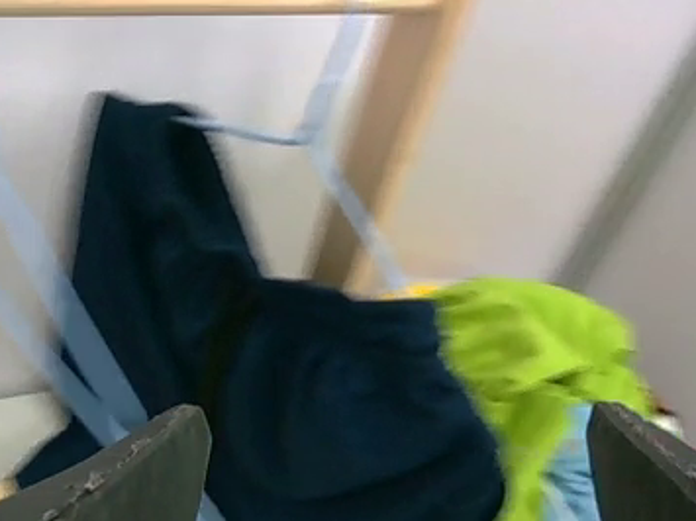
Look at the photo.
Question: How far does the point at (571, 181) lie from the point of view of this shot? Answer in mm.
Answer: 1027 millimetres

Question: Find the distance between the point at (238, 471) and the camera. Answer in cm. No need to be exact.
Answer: 55 centimetres

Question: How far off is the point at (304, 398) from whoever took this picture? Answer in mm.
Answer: 470 millimetres

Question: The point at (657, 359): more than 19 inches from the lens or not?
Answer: yes

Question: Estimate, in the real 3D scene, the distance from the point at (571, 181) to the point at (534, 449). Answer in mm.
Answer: 461 millimetres

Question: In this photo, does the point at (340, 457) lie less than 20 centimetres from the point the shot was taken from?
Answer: no

